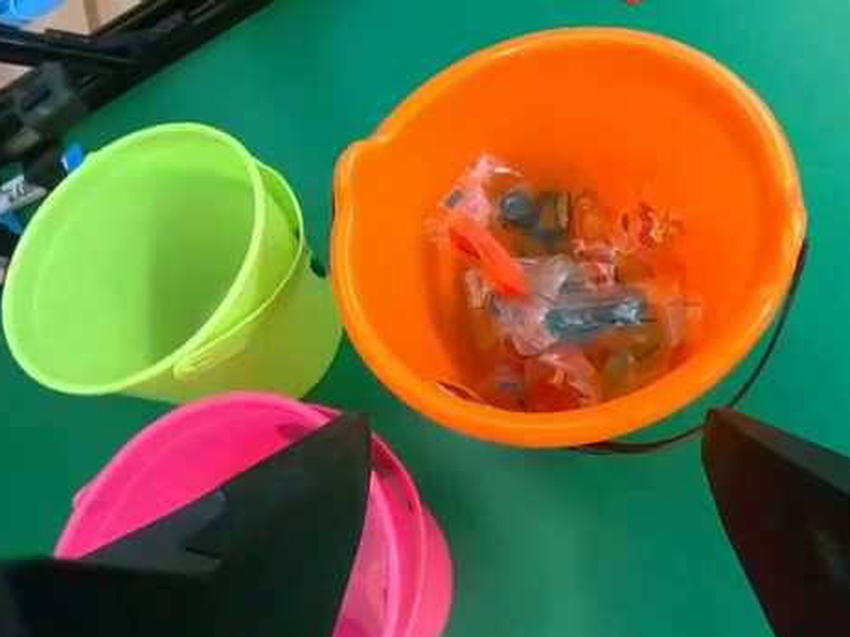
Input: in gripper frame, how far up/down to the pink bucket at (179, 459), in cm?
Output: 8.4 down
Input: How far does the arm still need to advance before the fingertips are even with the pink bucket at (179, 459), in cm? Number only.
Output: 12.5
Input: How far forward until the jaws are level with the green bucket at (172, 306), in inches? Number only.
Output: 10.2
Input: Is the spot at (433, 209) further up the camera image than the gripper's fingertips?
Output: Yes.
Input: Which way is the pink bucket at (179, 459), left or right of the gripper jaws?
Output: left
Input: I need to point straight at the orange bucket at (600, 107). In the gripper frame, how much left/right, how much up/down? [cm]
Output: 3.6 to the right, 5.7 up
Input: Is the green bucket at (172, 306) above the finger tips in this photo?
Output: Yes.
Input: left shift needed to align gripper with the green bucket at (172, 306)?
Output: Yes.
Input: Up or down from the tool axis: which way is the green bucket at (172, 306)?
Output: down
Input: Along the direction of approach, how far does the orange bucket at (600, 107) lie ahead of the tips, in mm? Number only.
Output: 179
